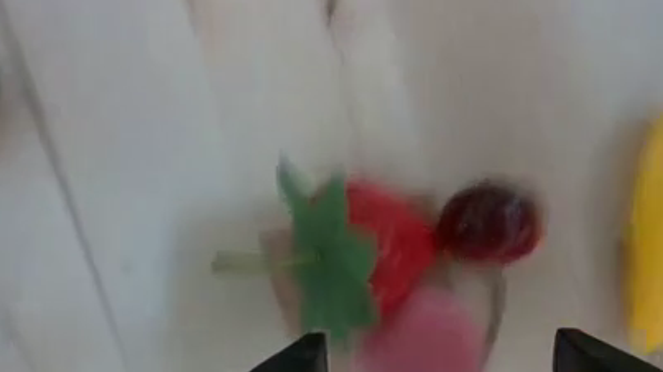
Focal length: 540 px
To approach the strawberry at pixel (359, 264) from the side away from the dark cherry at pixel (491, 226), do I come in from the right or left, in the camera view?
Left

Would shifting the strawberry at pixel (359, 264) to the left, in the camera's view, reduce its clearance from the dark cherry at pixel (491, 226)?
No

